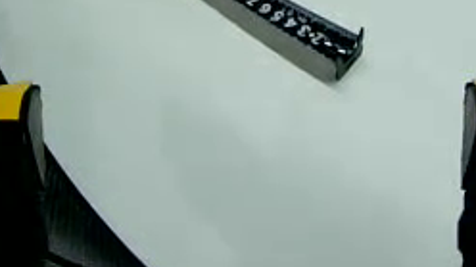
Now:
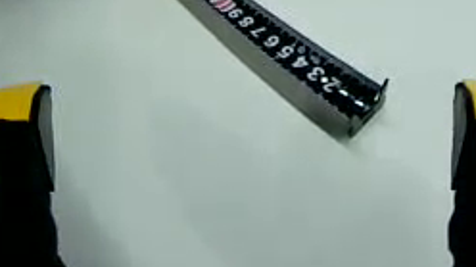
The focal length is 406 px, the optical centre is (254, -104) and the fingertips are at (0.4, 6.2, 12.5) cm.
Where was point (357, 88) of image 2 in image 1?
[339, 39]
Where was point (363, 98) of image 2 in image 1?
[346, 47]
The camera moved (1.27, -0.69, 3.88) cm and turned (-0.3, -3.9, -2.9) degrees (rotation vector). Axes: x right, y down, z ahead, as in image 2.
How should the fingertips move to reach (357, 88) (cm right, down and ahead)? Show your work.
Same point in image 1: (339, 39)
Lens distortion: too large to triangulate
Depth by eye ≈ 16.2 cm
Right of the camera ≈ 4.6 cm
Down from the camera ≈ 8.5 cm
Offset = (right, down, depth) − fingertips = (4.6, 8.5, 16.2) − (0.4, 6.2, 12.5) = (4.2, 2.3, 3.7) cm
If I closed now, would that point be between the fingertips? no
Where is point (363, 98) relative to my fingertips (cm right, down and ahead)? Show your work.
Same point in image 1: (346, 47)
Lens distortion: too large to triangulate
Depth by eye ≈ 15.6 cm
Right of the camera ≈ 4.7 cm
Down from the camera ≈ 8.8 cm
Offset = (right, down, depth) − fingertips = (4.7, 8.8, 15.6) − (0.4, 6.2, 12.5) = (4.3, 2.6, 3.1) cm
If I closed now, would that point be between the fingertips? no
